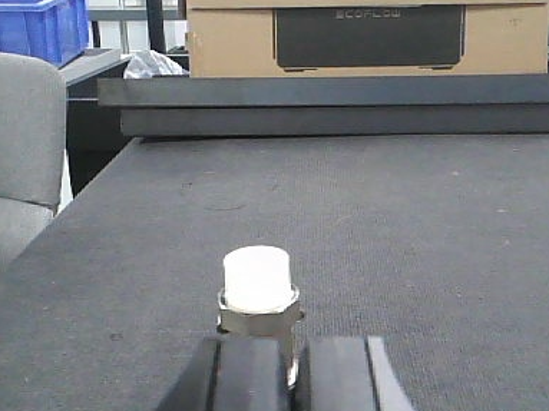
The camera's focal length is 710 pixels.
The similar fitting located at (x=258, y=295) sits 0.332 metres from the camera.
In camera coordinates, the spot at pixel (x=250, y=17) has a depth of 0.916 metres.
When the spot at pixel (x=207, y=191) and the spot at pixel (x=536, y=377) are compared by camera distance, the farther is the spot at pixel (x=207, y=191).
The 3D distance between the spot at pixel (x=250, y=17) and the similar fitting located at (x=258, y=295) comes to 0.652 metres.
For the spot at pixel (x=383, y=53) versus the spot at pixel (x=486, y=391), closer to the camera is the spot at pixel (x=486, y=391).
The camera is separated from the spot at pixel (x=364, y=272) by 0.524 metres.
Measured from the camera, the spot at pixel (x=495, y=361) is 0.409 metres away.
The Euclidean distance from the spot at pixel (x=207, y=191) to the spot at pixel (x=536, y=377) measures 0.398 metres.
